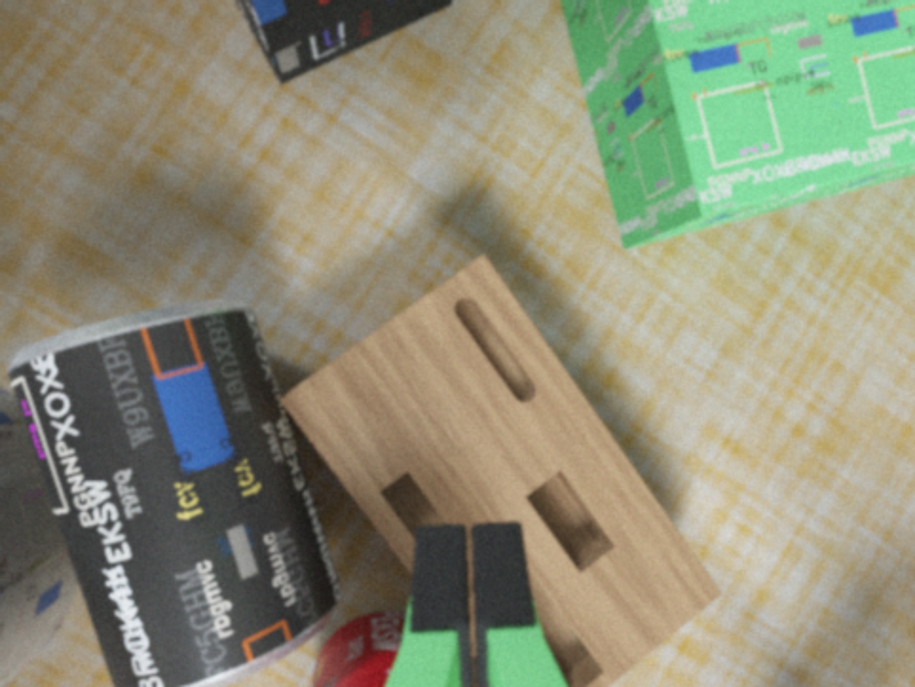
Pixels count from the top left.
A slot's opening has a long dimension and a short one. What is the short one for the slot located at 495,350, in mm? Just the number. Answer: 8
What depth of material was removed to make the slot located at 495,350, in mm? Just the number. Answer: 9
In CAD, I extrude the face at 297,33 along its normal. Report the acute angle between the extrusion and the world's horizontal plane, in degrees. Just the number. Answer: 0
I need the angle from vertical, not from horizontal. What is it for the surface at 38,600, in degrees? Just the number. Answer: 0
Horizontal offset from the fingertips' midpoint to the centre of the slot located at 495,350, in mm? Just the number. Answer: 45
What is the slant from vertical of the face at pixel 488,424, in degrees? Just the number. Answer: 90
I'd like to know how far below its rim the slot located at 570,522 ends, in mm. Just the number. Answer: 16
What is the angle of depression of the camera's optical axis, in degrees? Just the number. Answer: 83
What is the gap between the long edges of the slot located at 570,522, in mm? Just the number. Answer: 16
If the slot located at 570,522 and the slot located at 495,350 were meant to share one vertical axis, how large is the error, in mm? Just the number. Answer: 65
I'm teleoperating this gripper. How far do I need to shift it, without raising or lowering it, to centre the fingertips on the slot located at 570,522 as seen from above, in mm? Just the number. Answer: 55
